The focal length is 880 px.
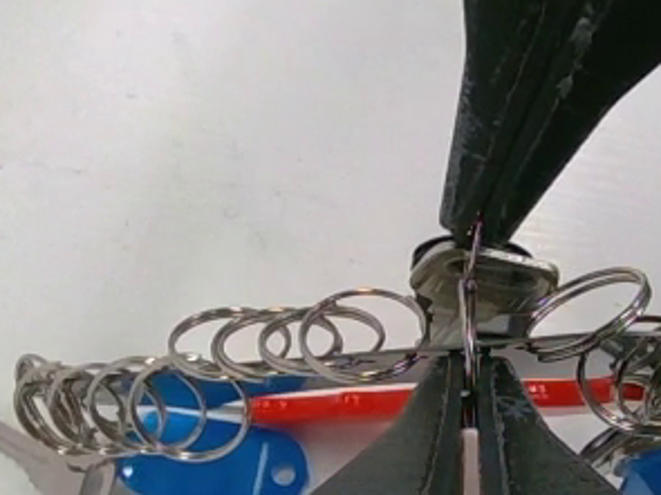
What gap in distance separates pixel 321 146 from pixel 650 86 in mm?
115

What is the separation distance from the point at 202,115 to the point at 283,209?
49 mm

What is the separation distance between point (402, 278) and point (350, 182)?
1.56 inches

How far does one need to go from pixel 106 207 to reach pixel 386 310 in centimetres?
9.5

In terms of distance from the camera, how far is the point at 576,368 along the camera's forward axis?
0.139 metres

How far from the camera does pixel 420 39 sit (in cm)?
31.5

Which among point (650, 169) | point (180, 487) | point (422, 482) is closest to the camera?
point (422, 482)

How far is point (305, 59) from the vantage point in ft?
1.036

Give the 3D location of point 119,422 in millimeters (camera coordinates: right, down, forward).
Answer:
(-44, 38, 198)

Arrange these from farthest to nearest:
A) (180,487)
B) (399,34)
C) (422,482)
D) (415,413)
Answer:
(399,34), (180,487), (415,413), (422,482)

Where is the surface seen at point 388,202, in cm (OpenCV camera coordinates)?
(1.9, -1.4, 27.9)

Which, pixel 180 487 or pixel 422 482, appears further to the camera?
pixel 180 487

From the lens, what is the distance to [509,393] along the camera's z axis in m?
0.123

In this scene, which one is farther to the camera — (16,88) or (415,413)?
(16,88)

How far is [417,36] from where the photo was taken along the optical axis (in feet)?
1.035

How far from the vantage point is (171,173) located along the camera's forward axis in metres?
0.295

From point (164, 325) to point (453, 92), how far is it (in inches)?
4.82

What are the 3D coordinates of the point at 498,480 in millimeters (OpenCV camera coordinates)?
(18, 25, 90)

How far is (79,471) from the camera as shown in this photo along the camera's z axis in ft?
0.786

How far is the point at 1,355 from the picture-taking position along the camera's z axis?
267mm

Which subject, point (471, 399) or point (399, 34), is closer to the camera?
point (471, 399)

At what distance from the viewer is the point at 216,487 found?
22.6cm

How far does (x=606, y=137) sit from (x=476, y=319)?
163 millimetres
